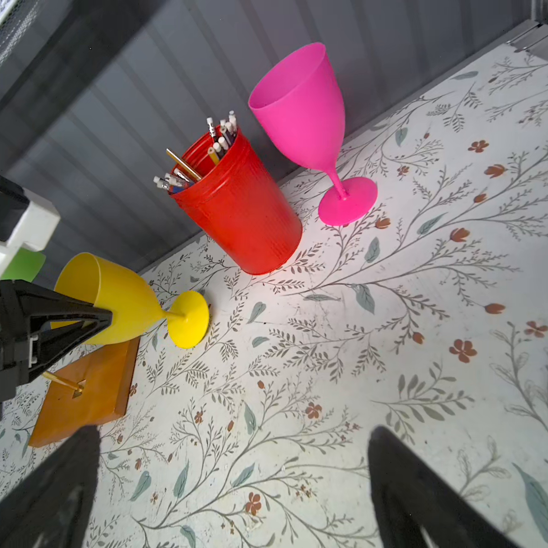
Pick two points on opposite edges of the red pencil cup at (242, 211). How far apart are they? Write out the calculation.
Real size ~ 18.3 cm
Endpoints: (192, 146), (283, 263)
Apparent size = sqrt((283 - 192)**2 + (263 - 146)**2) = 148 px
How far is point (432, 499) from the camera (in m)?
0.065
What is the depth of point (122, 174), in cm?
53.2
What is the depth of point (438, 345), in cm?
24.7
